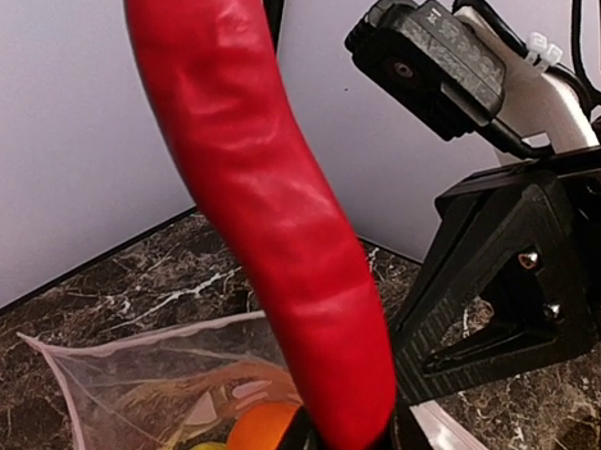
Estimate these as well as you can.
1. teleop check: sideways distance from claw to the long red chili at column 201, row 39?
My estimate is 0.9in left.
